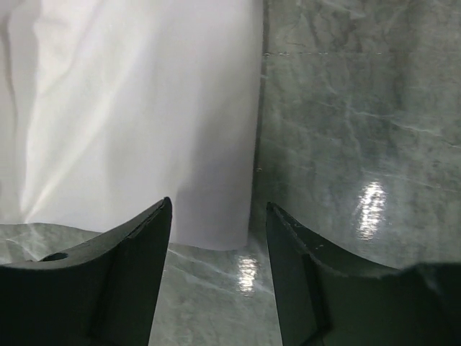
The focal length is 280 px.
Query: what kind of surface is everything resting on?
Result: it's a shiny grey surface with a marbled pattern.
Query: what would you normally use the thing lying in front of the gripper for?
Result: wiping or drying things
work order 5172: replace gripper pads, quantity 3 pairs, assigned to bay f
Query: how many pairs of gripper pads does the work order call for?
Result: 3 pairs
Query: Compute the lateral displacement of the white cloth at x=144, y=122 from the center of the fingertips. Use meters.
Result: left: 0.050
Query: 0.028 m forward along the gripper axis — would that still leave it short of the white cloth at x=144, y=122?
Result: yes
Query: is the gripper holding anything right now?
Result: no, its fingers are open and there's nothing gripped between them.
